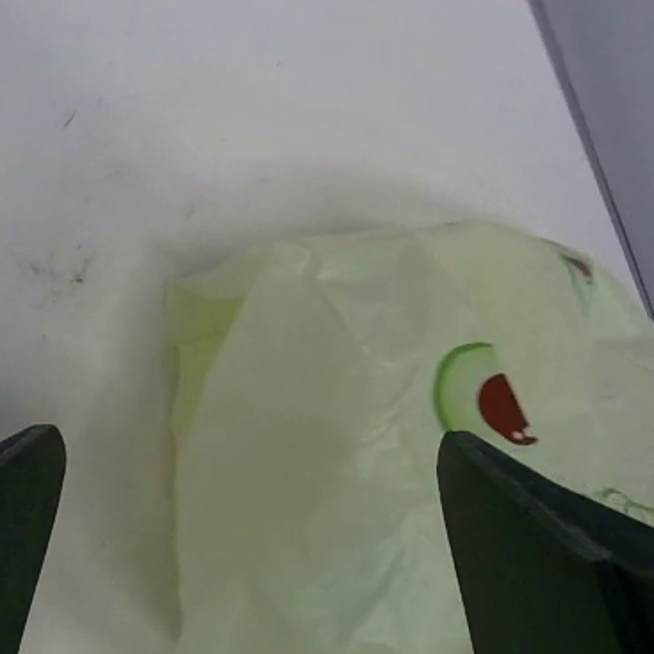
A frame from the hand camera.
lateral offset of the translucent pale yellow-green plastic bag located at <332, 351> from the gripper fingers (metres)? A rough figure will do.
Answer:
0.02 m to the right to line up with the translucent pale yellow-green plastic bag located at <332, 351>.
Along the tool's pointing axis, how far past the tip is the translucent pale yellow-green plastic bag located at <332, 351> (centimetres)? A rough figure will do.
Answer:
Still 4 cm.
